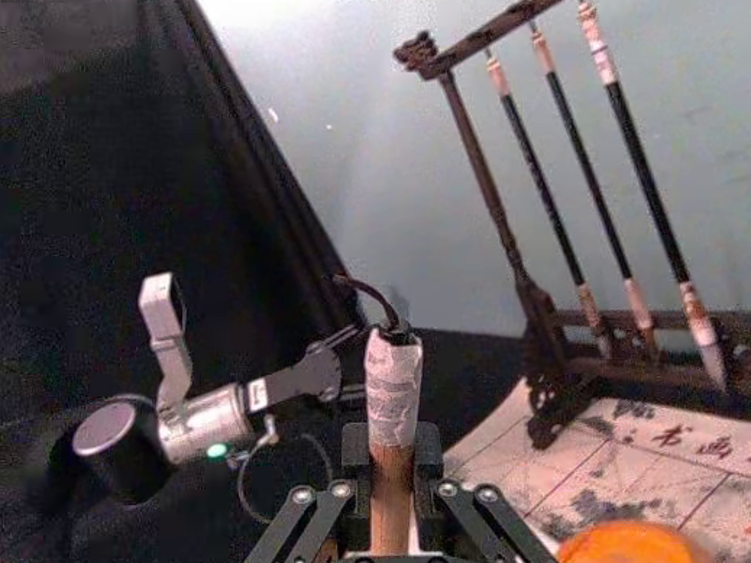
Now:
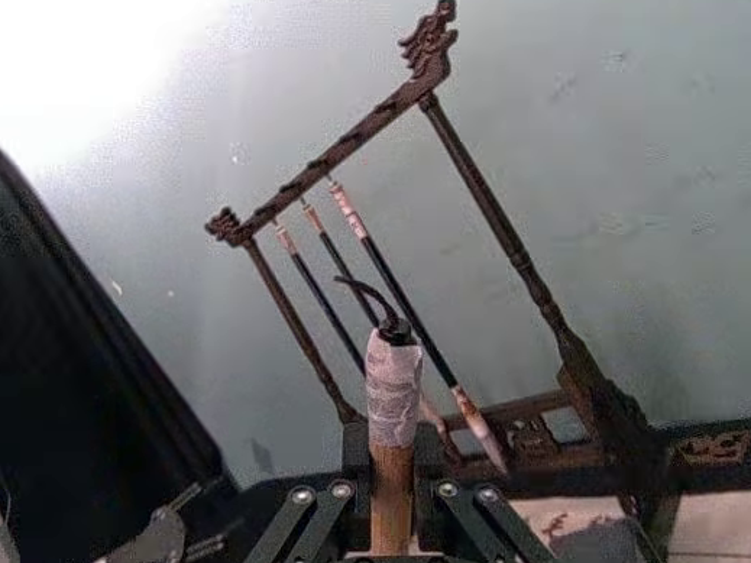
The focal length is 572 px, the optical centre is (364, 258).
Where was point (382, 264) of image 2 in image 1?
[628, 120]
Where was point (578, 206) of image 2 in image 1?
out of view
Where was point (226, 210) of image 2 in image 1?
[423, 34]
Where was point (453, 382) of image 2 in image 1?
[684, 277]
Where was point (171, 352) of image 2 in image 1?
[321, 188]
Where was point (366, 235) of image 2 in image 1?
[615, 80]
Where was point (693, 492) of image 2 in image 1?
out of view
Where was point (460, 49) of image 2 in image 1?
out of view
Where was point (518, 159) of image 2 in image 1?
out of view
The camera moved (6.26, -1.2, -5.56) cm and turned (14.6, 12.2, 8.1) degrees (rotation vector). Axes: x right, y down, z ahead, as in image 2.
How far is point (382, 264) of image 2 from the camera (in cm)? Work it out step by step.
In image 1: (628, 120)
Lens distortion: small
With the camera's turn undone = (628, 120) rotated by (-14.6, -12.2, -8.1) degrees = (476, 249)
Disparity in x = 476 - 382 = 94 px
Pixels from centre = 476 - 364 = 112 px
Depth = (focal length * move right - pixels from centre * move ahead) / disparity = (572 * 6.26 - 112 * (-5.56)) / 94 = (3580.72 - (-622.72)) / 94 = 4203.44 / 94 = 44.7 cm
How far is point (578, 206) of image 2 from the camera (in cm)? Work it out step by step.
In image 1: out of view, so can't triangulate
Depth by eye ≈ 45.6 cm
